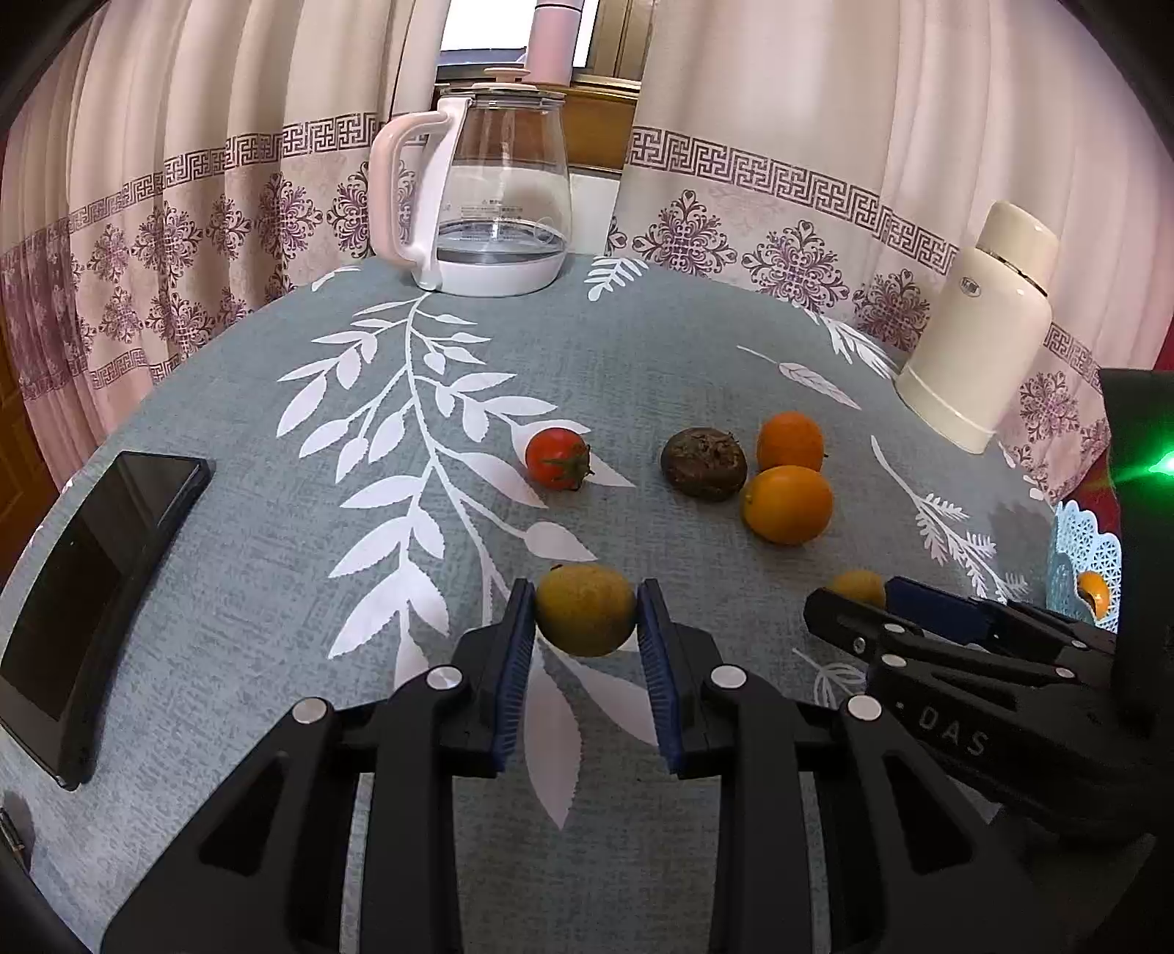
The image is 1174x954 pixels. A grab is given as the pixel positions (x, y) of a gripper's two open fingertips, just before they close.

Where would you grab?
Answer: [[671, 423], [717, 524]]

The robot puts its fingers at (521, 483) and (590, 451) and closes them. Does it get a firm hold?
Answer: Yes

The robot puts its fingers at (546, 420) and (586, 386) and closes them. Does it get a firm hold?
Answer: No

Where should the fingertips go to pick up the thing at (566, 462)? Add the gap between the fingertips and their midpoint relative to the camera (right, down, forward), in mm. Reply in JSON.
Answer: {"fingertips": [[517, 489], [594, 446]], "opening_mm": 47, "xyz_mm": [-11, -6, 198]}

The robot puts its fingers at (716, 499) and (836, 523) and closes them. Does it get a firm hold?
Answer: Yes

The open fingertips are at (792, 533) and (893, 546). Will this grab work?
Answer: No

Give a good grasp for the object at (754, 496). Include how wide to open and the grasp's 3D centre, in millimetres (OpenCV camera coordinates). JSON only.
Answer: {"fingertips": [[701, 498], [850, 530]], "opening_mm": 81, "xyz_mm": [92, 16, 193]}

